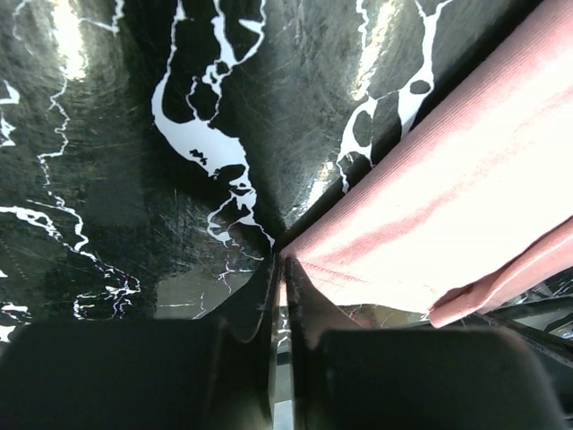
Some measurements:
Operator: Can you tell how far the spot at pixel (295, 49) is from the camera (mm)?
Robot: I'd estimate 83 mm.
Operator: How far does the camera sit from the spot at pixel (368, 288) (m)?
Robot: It's 0.190 m away.
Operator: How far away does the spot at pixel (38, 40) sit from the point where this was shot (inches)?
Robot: I'd estimate 2.7 in.
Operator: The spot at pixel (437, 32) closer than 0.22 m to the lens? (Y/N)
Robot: Y
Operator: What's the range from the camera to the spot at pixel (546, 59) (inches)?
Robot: Close to 3.7 in.
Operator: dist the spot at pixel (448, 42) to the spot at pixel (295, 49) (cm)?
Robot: It's about 4.2 cm.
